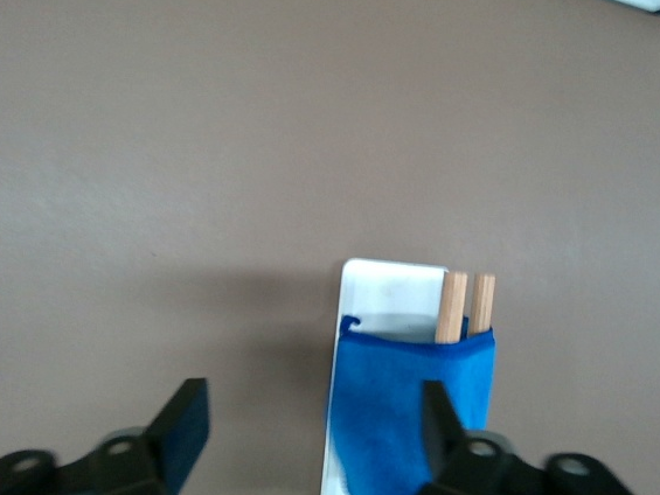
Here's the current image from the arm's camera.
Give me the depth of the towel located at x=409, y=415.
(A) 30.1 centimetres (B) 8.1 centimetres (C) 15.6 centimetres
A

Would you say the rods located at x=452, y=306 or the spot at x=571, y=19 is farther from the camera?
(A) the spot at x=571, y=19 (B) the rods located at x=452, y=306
A

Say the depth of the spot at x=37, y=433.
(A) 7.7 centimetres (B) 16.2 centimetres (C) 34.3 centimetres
C

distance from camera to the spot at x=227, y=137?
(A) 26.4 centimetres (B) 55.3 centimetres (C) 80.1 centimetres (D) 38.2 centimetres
D

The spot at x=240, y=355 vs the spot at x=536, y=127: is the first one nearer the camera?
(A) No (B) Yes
B

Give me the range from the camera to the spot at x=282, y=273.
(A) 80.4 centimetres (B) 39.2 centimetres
B

